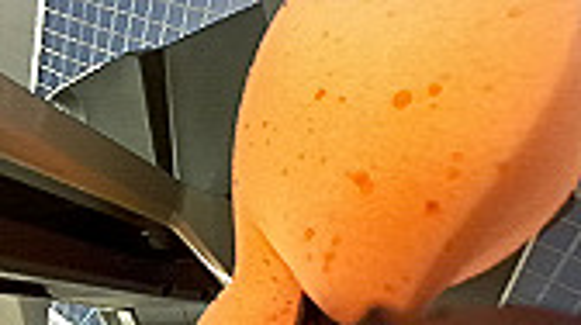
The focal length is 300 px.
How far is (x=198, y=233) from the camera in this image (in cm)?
20.1

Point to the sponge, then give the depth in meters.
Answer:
(382, 146), 0.073 meters

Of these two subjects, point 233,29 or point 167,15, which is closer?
point 233,29

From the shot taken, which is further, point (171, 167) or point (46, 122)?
point (171, 167)

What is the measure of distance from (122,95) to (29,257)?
355 mm

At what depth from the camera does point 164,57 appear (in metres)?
0.45

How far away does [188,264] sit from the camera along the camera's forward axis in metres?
0.21

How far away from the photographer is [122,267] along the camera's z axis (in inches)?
6.47

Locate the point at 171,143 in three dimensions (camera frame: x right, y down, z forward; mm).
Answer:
(-161, -32, 438)

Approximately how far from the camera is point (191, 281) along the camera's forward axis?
201 millimetres

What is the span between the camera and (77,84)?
0.47 meters

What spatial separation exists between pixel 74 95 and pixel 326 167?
1.727 ft

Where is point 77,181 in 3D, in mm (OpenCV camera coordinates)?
(-102, 8, 150)

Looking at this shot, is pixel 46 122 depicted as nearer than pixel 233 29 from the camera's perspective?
Yes

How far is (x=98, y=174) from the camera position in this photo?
15.6 cm

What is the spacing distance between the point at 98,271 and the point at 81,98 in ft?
1.35

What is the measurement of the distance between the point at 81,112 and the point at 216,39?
0.789 feet

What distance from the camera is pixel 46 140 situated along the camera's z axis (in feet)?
0.46
